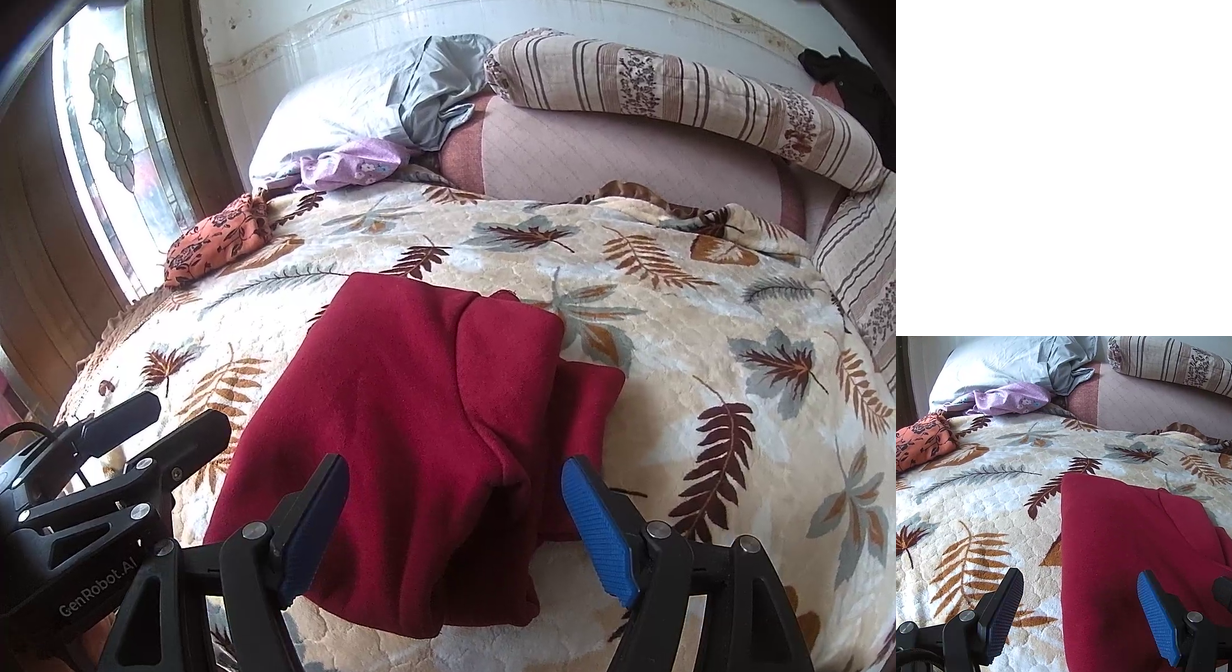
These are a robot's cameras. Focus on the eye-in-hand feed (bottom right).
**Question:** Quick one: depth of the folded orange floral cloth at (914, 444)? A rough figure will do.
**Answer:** Measured from the camera, the folded orange floral cloth at (914, 444) is 17 inches away.

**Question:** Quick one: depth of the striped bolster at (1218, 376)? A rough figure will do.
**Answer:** Measured from the camera, the striped bolster at (1218, 376) is 17 inches away.

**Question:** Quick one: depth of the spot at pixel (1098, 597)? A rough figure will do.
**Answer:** Measured from the camera, the spot at pixel (1098, 597) is 6 inches away.

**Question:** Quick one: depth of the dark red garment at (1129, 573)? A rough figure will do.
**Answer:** Measured from the camera, the dark red garment at (1129, 573) is 7 inches away.

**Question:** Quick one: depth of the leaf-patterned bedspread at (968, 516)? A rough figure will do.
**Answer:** Measured from the camera, the leaf-patterned bedspread at (968, 516) is 12 inches away.

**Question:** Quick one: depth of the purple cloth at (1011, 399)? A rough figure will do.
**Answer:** Measured from the camera, the purple cloth at (1011, 399) is 22 inches away.

